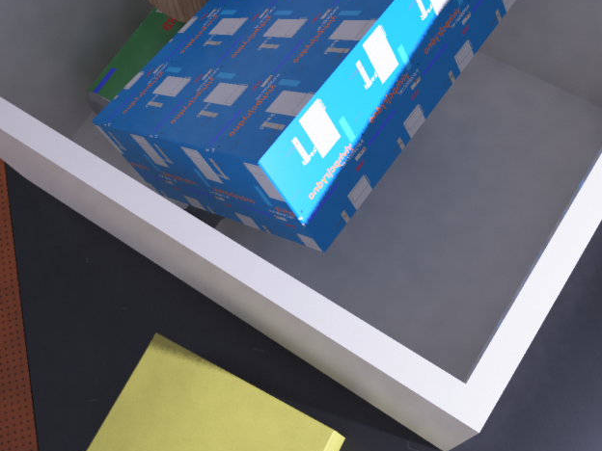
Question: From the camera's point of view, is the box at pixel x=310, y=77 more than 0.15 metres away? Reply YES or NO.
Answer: YES

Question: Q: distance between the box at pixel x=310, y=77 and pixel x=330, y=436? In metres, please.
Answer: approximately 0.208 metres

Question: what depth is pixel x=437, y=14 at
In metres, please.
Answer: approximately 0.372 metres

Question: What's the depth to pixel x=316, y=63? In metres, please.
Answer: approximately 0.344 metres

